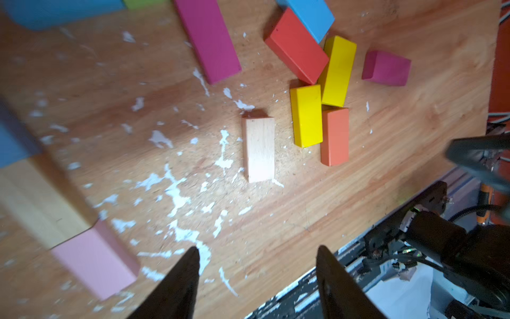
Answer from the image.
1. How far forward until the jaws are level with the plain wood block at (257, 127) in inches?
The along-axis distance from the fingertips to the plain wood block at (257, 127) works out to 3.8 in.
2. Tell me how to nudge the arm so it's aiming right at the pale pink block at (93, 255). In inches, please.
The lateral and vertical move bringing the gripper in line with the pale pink block at (93, 255) is 5.2 in left and 1.7 in down.
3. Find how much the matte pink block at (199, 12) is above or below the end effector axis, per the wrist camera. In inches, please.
The up/down offset of the matte pink block at (199, 12) from the tool axis, in the end effector's frame, is 4.6 in up.
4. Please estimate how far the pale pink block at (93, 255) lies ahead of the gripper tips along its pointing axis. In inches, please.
The forward offset of the pale pink block at (93, 255) from the gripper's fingertips along the approach axis is 1.2 in.
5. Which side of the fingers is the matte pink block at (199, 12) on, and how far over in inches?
In the left-right direction, the matte pink block at (199, 12) is displaced from the claw by 1.7 in left.
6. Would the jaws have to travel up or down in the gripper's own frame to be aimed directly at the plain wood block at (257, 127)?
For pointing at the plain wood block at (257, 127), the required vertical shift in the gripper's frame is up.
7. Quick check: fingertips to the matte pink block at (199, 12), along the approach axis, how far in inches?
To be level with the matte pink block at (199, 12), the gripper must still advance 3.9 in.
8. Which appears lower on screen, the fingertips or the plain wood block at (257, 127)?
The fingertips are lower in the camera image.
